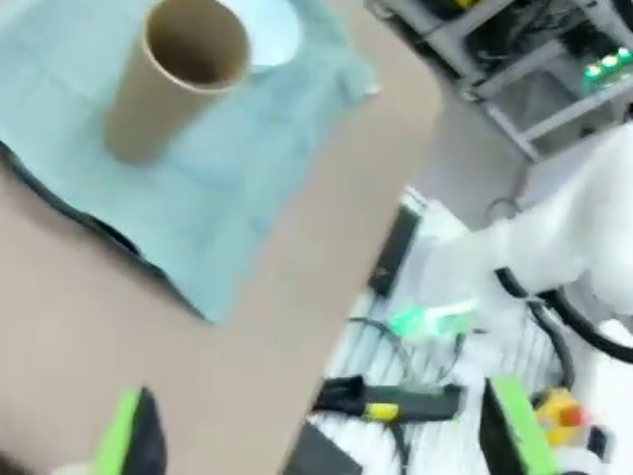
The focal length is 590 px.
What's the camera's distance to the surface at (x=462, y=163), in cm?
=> 224.6 cm
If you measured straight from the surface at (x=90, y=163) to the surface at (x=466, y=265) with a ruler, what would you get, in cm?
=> 50.9 cm
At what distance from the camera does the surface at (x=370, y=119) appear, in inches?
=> 28.3 in
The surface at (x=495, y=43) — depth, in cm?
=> 220.5 cm
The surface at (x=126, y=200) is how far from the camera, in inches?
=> 19.8 in
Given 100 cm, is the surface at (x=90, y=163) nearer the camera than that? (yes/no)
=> Yes
